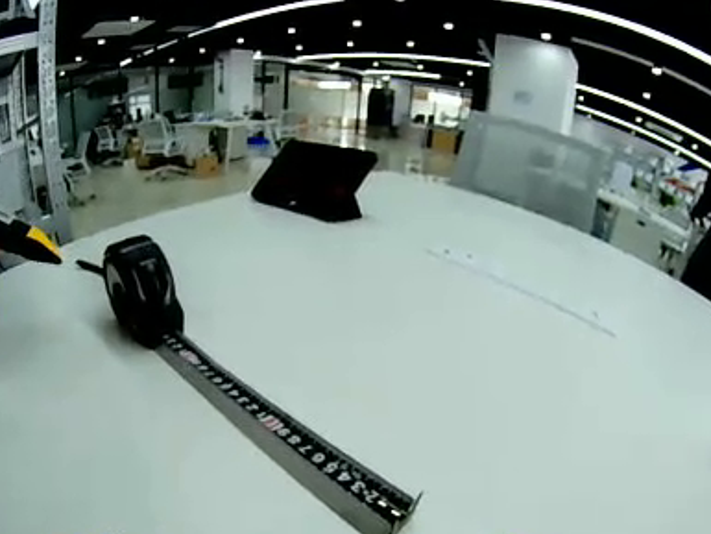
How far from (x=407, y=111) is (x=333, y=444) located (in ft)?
20.30

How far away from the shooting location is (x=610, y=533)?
169mm

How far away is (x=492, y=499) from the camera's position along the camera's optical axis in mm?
193

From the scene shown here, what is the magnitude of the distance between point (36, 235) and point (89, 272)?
0.16m

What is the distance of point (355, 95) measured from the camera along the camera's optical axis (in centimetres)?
573.8

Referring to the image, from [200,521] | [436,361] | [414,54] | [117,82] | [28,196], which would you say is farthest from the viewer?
[414,54]

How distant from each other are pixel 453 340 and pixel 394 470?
0.16 meters

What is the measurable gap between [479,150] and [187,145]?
4.27 metres

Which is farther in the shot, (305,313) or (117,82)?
(117,82)

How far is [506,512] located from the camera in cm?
18.5

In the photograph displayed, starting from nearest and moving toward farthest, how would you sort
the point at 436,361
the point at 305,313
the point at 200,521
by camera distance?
1. the point at 200,521
2. the point at 436,361
3. the point at 305,313

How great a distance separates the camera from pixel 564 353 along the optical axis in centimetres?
35.0

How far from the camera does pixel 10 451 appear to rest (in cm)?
16.3

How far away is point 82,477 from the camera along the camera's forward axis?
0.16 m

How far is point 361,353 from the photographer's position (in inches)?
12.24

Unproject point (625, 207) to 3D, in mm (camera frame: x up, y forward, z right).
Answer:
(357, 1546, 1285)

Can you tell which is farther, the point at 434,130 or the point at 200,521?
the point at 434,130

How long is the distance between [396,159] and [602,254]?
4437 millimetres

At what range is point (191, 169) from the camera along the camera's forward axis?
433.6 cm

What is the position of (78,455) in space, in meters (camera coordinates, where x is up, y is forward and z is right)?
(-0.110, 0.177, -0.172)

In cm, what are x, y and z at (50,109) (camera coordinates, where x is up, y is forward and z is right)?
(45.3, 71.1, -72.5)

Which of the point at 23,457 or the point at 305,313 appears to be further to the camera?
the point at 305,313

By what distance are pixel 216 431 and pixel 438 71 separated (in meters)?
6.49
